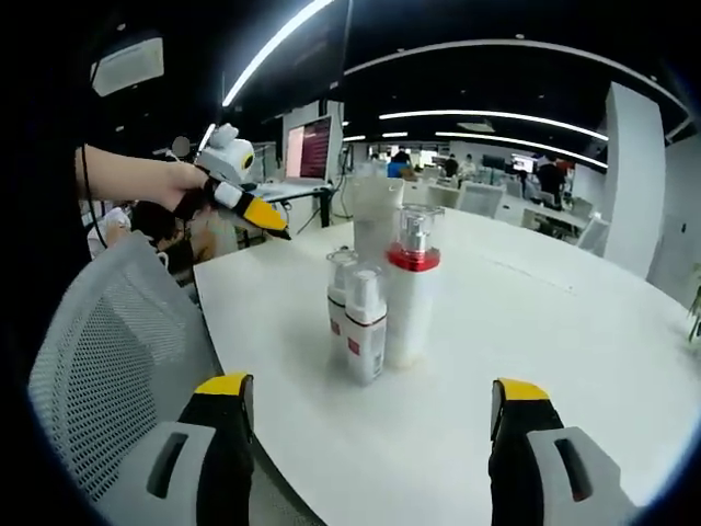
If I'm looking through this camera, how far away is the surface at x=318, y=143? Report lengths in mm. 687 mm.
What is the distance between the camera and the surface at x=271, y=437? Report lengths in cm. 15.2 cm.
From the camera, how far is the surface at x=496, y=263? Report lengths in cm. 50.6 cm.
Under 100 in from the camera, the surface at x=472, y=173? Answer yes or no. No.
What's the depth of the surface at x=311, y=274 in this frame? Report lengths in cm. 43.8 cm.
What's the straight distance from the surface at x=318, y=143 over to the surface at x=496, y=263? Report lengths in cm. 66.7 cm.
